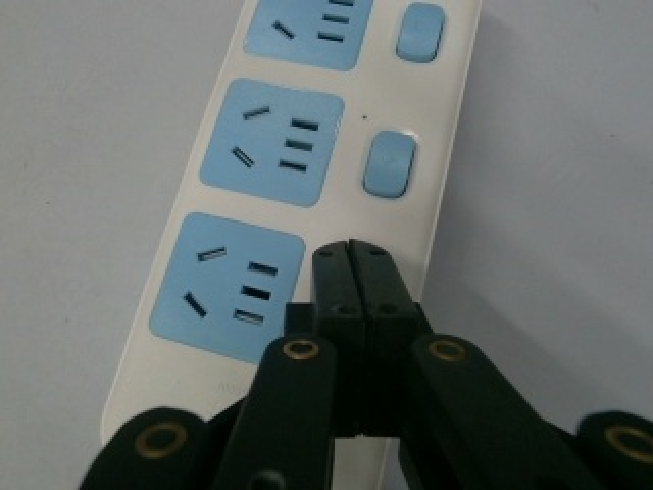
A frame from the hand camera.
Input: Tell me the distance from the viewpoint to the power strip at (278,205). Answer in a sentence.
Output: It's 4.6 inches away.
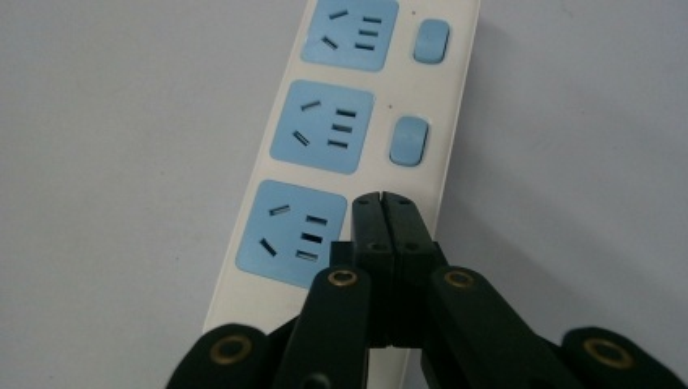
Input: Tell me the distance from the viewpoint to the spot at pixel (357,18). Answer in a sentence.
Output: It's 5.5 inches away.
